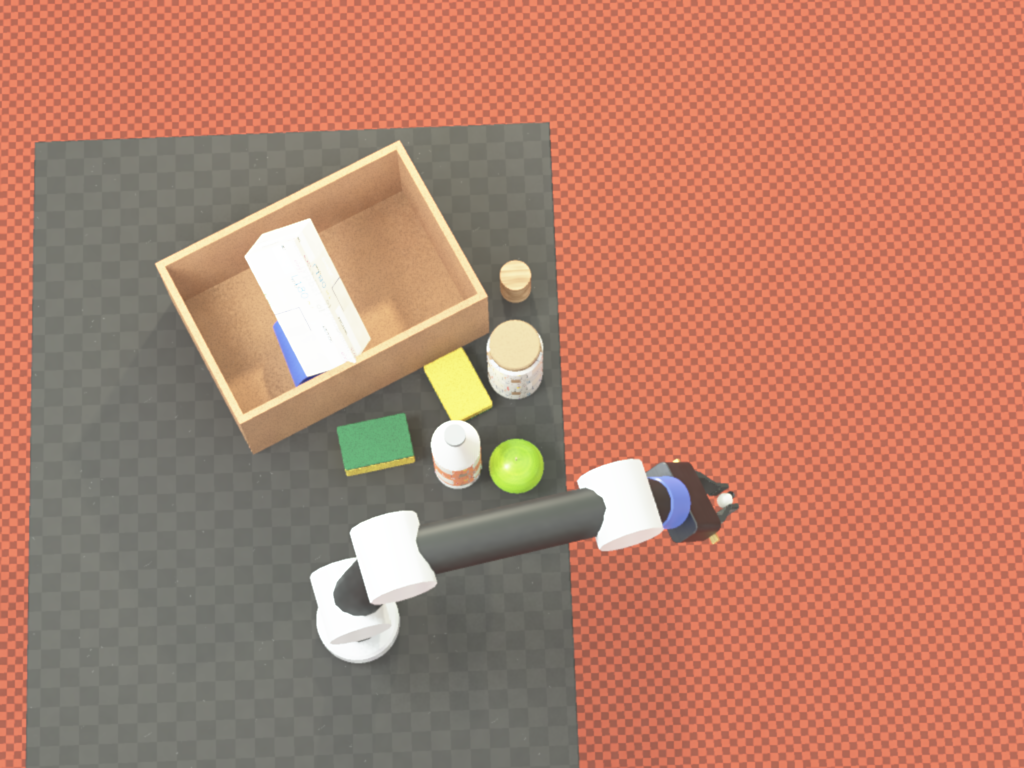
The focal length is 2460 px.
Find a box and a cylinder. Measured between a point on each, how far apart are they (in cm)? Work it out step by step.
Box: pixel (308, 297), depth ≈ 332.2 cm
Cylinder: pixel (515, 281), depth ≈ 350.1 cm
Difference across the image ≈ 28.1 cm
Depth difference = 350.1 - 332.2 = 17.9 cm
Straight-line distance = √(difference across the image² + depth difference²) = √(28.1² + 17.9²) = 33.3 cm
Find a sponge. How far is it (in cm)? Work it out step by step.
Location: (458, 386)
Edges: (442, 357), (474, 416)
Apparent size = √((474 - 442)² + (416 - 357)²) = 67 px
True size ≈ 9.7 cm
Depth = focal length × true size / apparent size = 2460 × 9.7 / 67 = 356.1 cm
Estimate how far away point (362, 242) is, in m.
3.58
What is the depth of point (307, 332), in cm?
335.0
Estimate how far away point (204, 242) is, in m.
3.40
